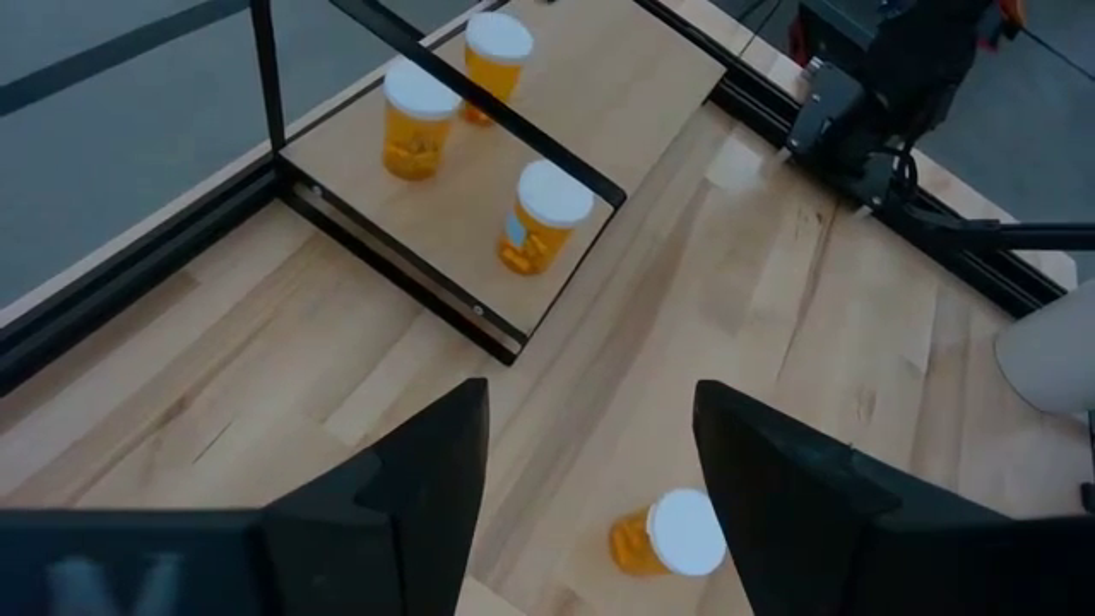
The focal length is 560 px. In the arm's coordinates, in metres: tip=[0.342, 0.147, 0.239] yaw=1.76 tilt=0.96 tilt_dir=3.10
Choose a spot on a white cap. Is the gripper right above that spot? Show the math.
White cap: at (681, 522)
Going straight down, the gripper lands at: (435, 579)
Gap right in the picture ≈ 0.122 m
Gap up in the picture ≈ 0.025 m
Picture right, in the arm's axes = (cos(yaw), sin(yaw)) = (cos(1.76), sin(1.76)) = (-0.188, 0.982)
Picture up, in the arm's axes = (-sin(yaw), cos(yaw)) = (-0.982, -0.188)
Move = gap right · picture right + gap up · picture up = 0.122 · (-0.188, 0.982) + 0.025 · (-0.982, -0.188) = (-0.047, 0.115) m
New position = tip + move = (0.342, 0.147) + (-0.047, 0.115) = (0.295, 0.262) m
Length of the move = √((-0.047)² + 0.115²) = 0.124 m
Lined up (within 0.02 m)? 0.124 ≥ 0.02, so no
